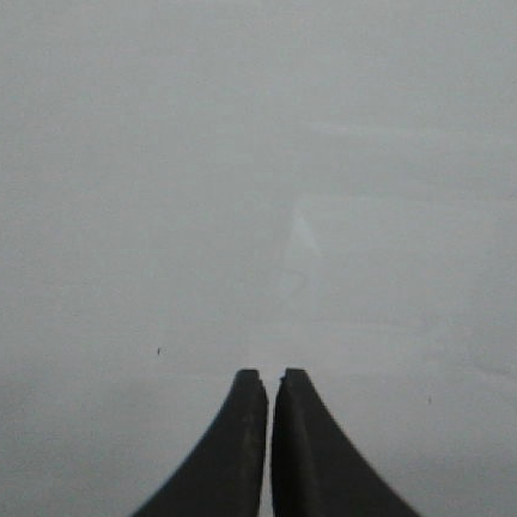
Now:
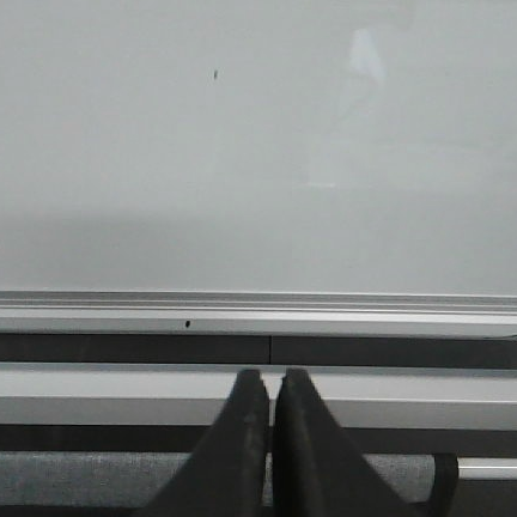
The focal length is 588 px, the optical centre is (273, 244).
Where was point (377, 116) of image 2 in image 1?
hidden
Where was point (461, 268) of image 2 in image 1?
hidden
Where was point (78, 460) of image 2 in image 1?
out of view
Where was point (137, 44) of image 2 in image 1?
[81, 343]
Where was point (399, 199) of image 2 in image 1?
hidden
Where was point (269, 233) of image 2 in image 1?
hidden
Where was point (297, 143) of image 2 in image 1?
hidden
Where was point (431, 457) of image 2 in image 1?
out of view
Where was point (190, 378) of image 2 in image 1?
out of view
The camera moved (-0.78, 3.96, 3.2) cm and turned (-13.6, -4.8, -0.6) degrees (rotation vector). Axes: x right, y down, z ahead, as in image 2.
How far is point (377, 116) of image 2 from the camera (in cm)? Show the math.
Match in image 1: hidden, so can't triangulate
Depth by eye ~ 17.5 cm
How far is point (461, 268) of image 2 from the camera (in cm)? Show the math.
Match in image 1: hidden, so can't triangulate
Depth by eye ~ 20.9 cm
